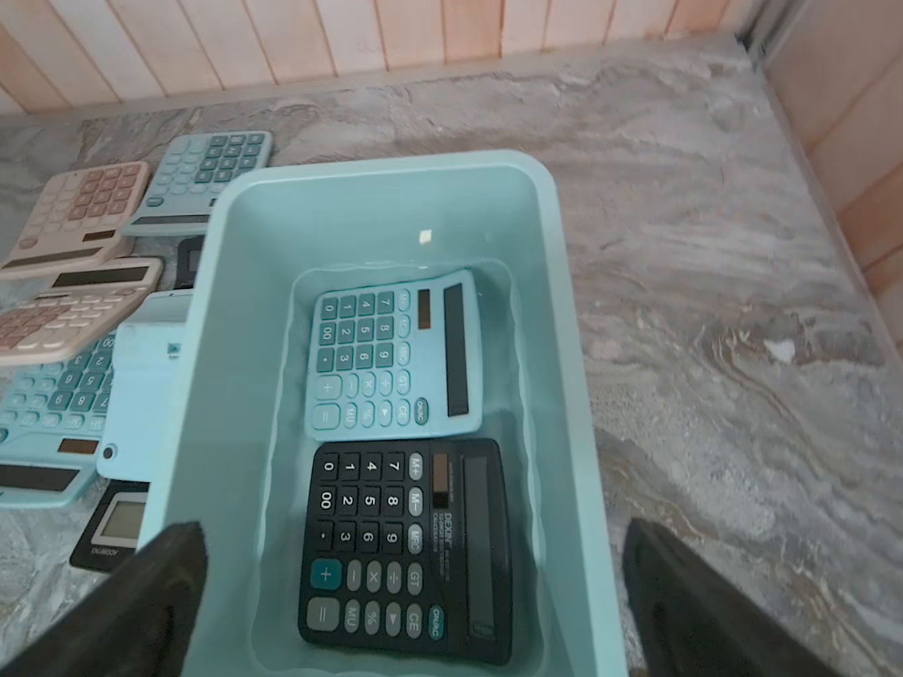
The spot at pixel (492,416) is 0.040 meters above the tabletop.
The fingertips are 0.267 meters off the tabletop.
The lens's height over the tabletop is 0.374 meters.
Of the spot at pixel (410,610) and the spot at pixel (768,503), the spot at pixel (410,610) is higher.
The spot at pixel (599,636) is 0.145 meters above the tabletop.
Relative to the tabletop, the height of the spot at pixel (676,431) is 0.000 meters.
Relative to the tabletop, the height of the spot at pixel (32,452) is 0.027 meters.
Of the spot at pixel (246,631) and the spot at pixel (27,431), the spot at pixel (246,631) is higher.
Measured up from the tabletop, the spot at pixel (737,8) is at 0.023 meters.
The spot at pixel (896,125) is 0.041 meters above the tabletop.
